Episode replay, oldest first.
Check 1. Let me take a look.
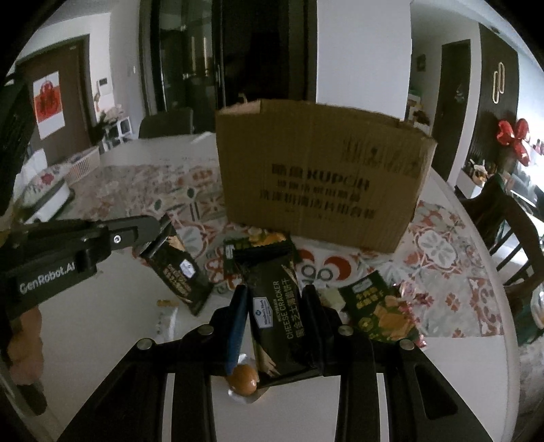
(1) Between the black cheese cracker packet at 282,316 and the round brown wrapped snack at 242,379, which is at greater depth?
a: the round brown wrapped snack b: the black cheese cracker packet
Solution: a
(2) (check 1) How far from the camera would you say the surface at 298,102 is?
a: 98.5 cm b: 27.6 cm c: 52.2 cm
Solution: b
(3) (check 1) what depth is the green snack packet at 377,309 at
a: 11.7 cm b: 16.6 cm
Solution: b
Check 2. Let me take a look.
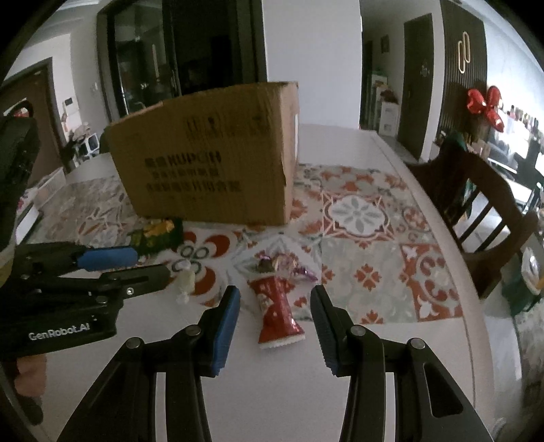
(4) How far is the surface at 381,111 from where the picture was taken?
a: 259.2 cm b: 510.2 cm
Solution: a
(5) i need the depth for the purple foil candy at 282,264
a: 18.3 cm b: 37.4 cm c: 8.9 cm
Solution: a
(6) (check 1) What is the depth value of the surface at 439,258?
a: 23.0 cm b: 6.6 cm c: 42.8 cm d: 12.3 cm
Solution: a
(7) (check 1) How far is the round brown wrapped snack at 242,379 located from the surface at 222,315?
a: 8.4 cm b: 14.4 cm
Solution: a
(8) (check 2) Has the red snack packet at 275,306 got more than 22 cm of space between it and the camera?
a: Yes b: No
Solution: b
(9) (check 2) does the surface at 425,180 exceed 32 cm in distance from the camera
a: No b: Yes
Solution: b
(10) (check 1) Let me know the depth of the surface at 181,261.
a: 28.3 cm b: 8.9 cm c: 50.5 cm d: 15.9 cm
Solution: d
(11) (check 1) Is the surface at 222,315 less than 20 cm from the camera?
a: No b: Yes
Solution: b
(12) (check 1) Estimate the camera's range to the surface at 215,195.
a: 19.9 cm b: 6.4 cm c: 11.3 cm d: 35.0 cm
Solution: d
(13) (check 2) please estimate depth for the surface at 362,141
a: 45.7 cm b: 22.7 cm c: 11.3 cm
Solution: a
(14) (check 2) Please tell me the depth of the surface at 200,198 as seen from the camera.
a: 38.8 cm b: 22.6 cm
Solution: b
